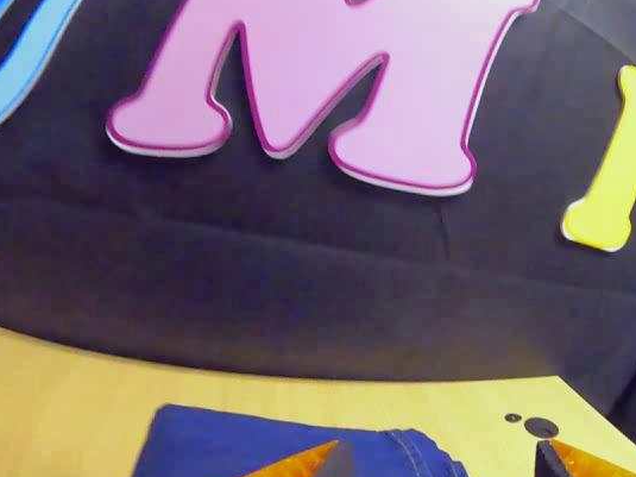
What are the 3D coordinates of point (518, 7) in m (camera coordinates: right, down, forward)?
(0.181, -0.293, 0.298)

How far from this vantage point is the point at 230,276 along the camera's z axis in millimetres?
400

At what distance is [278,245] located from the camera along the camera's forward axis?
39.1 centimetres

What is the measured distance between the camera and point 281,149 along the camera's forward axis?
350 mm

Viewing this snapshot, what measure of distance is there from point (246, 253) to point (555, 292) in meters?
0.41

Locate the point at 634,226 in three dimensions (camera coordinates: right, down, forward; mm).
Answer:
(456, -34, 417)

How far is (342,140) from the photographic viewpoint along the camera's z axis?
0.35 metres

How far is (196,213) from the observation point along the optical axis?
1.222ft

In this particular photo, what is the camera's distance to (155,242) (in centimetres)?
37.9

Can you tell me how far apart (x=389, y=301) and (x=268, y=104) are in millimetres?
275

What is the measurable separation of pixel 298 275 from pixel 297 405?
0.18m

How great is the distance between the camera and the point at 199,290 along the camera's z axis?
40.6cm

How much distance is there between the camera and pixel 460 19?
0.30m

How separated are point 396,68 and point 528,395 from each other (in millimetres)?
541

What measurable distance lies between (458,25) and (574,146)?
22.1 cm

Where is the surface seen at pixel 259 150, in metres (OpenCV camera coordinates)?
(-0.059, -0.093, 0.353)

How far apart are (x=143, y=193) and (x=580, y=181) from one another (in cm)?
50.2

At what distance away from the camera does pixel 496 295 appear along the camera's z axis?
43.6 cm
